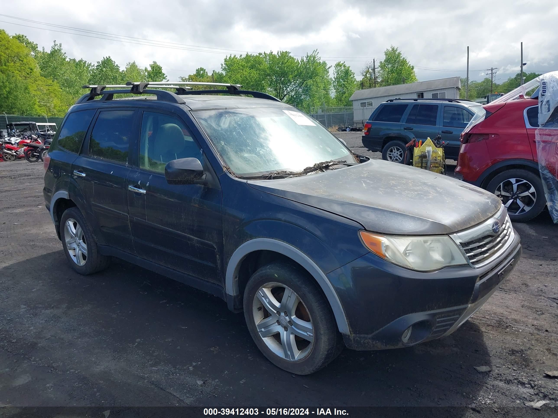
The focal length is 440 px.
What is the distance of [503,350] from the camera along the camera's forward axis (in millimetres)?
3191

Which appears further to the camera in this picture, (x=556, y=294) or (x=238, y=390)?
(x=556, y=294)

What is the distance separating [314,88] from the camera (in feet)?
219

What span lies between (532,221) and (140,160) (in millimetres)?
5733

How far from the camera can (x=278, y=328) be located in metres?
3.04

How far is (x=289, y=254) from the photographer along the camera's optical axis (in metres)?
2.79

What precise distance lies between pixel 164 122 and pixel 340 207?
191cm

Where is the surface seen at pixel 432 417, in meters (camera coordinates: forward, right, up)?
(2.54, 0.89, -1.21)

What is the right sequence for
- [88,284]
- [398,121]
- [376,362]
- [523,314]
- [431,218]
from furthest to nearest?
[398,121] → [88,284] → [523,314] → [376,362] → [431,218]

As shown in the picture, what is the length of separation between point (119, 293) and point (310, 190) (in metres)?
2.61

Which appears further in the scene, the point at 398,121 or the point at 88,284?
the point at 398,121

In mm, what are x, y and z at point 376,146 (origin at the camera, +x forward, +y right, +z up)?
(13180, 2940, 1880)

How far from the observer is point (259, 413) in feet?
8.68

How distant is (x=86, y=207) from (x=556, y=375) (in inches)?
172

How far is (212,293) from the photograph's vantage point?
138 inches

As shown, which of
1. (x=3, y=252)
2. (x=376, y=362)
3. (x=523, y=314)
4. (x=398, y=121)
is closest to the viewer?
(x=376, y=362)

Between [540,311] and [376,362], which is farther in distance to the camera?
[540,311]

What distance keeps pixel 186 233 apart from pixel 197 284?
17.3 inches

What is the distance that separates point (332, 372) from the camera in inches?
120

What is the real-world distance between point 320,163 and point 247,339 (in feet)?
5.17

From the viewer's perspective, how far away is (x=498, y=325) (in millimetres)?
3557

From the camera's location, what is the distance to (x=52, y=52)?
73125 millimetres

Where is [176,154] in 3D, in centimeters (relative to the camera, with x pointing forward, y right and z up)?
(370, -87, 46)
